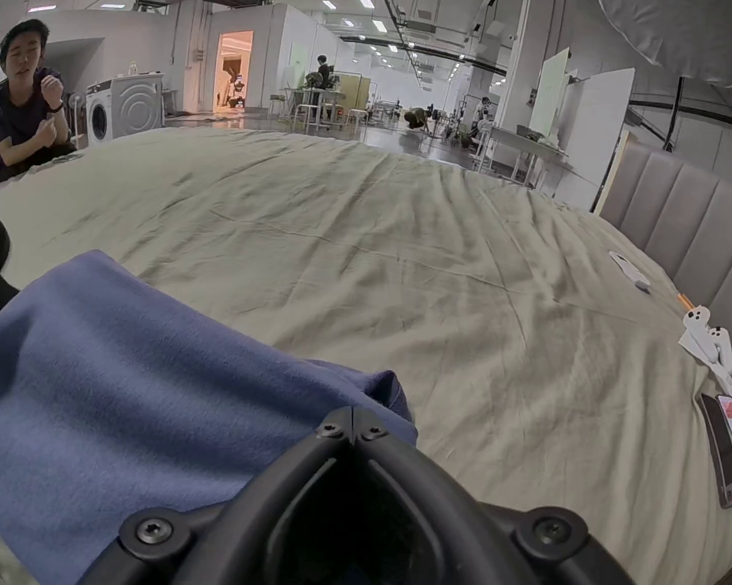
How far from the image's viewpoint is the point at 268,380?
0.13m

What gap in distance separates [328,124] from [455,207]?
18.166 feet

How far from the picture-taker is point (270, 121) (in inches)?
192.05

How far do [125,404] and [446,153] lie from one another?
18.377ft

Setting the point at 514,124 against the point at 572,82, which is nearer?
the point at 572,82

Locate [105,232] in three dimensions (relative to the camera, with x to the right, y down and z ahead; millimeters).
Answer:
(-291, -67, 233)

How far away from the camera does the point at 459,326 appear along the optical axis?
8.87 inches

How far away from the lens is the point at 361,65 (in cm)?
563.7

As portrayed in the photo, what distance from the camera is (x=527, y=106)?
13.962 feet

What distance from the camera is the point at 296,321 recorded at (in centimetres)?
19.6

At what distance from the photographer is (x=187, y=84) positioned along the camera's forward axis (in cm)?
490.6

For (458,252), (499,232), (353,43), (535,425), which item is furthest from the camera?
(353,43)

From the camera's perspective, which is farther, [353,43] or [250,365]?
[353,43]

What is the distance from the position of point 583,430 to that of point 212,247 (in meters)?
0.35

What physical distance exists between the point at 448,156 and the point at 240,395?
5.26 metres

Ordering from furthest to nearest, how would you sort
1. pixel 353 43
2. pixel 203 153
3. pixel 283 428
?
1. pixel 353 43
2. pixel 203 153
3. pixel 283 428

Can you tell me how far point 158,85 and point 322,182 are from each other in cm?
275.9

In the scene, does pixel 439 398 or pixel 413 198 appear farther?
pixel 413 198

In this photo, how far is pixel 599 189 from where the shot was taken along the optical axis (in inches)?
75.94

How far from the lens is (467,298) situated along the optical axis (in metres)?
0.26

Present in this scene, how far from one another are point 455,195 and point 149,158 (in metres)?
0.68

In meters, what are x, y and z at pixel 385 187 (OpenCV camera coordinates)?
(0.035, -0.185, 0.490)

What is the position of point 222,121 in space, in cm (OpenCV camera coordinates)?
(-281.6, -338.1, 460.6)
